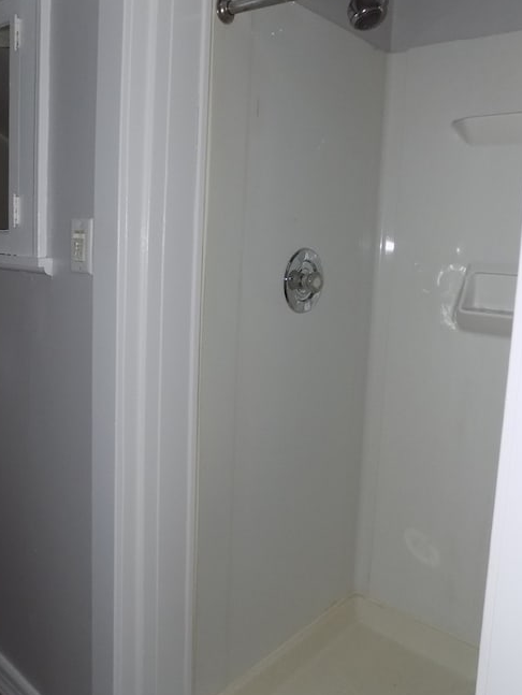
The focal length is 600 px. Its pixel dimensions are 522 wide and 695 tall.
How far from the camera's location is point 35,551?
1.52 meters

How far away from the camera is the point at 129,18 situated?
1.08m

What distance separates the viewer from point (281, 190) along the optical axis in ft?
5.00

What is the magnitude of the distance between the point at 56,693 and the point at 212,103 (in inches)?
58.6

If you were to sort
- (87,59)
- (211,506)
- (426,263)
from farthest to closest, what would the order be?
(426,263)
(211,506)
(87,59)

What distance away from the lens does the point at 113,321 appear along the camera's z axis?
1.17 metres

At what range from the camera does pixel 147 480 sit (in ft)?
4.17

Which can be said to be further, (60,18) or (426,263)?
(426,263)

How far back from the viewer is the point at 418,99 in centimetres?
182

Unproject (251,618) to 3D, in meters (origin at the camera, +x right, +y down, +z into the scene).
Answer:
(-0.03, 0.75, 1.68)

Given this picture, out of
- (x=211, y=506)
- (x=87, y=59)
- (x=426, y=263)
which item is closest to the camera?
(x=87, y=59)

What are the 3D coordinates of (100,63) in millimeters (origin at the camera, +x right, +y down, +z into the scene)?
(-313, -553, 1133)

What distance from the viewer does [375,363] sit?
2002 millimetres

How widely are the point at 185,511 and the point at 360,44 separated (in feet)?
4.54

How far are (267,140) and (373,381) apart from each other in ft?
3.00

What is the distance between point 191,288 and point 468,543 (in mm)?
1229

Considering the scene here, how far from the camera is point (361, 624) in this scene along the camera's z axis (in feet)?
6.83

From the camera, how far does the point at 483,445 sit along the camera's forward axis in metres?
1.82

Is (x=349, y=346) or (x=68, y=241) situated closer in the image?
(x=68, y=241)

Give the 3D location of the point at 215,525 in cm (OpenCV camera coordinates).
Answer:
(-11, 44, 150)

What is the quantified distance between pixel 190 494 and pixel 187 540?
111mm

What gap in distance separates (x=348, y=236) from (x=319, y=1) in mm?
641
